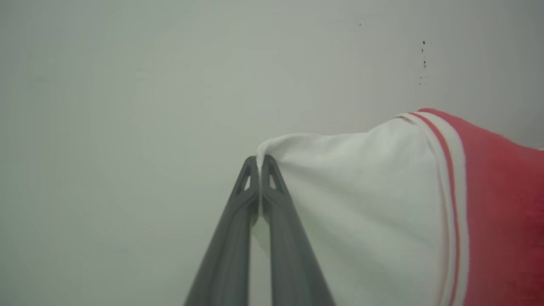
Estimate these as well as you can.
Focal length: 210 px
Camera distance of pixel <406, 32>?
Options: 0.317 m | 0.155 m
0.317 m
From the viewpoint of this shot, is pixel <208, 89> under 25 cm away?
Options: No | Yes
No
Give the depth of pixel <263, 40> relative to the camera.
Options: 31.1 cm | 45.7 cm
31.1 cm
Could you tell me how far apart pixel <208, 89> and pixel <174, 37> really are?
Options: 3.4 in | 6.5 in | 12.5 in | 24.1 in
3.4 in
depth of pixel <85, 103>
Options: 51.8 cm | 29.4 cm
29.4 cm
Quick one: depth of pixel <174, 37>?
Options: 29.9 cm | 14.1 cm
29.9 cm
